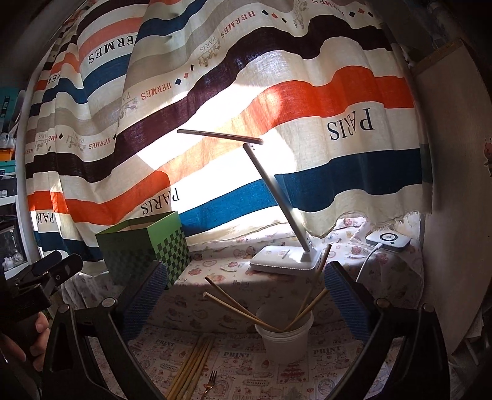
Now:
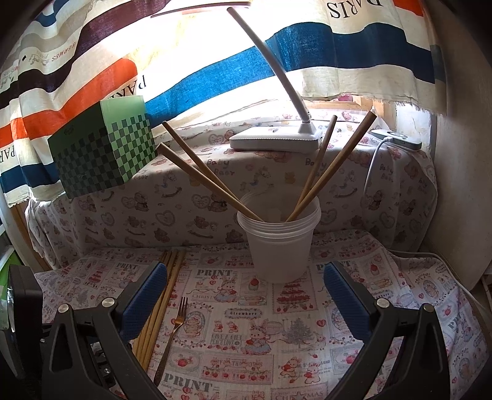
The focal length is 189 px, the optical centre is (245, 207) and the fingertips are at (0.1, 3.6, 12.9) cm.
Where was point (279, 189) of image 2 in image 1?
[286, 300]
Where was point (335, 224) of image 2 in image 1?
[332, 318]
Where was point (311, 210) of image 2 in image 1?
[307, 319]
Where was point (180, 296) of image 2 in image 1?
[210, 369]
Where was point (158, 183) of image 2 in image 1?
[195, 291]
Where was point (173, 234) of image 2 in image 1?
[205, 324]
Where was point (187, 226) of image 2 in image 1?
[217, 320]
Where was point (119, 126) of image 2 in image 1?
[162, 245]
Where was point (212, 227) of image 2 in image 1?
[237, 322]
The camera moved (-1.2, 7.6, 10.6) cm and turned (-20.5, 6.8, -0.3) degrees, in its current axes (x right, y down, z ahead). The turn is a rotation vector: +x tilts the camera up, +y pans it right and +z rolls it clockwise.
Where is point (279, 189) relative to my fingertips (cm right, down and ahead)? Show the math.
Same point in image 1: (286, 300)
Lens distortion: too large to triangulate
Depth ≈ 26.4 cm
Right of the camera = (x − centre x) × depth ÷ focal length = (279 − 245) × 26.4 ÷ 189 = 4.7 cm
Down from the camera = (y − centre y) × depth ÷ focal length = (189 − 207) × 26.4 ÷ 189 = -2.5 cm
From the fingertips = (right, down, depth) − fingertips = (4.7, -2.5, 26.4) − (0.1, 3.6, 12.9) = (4.6, -6.1, 13.5) cm
Between the fingers? no
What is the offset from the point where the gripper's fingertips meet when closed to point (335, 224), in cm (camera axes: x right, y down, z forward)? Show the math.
Same point in image 1: (332, 318)
Lens distortion: too large to triangulate
Depth ≈ 29.4 cm
Right of the camera ≈ 15.2 cm
Down from the camera ≈ 2.9 cm
From the fingertips = (right, down, depth) − fingertips = (15.2, 2.9, 29.4) − (0.1, 3.6, 12.9) = (15.1, -0.7, 16.5) cm
Between the fingers? no
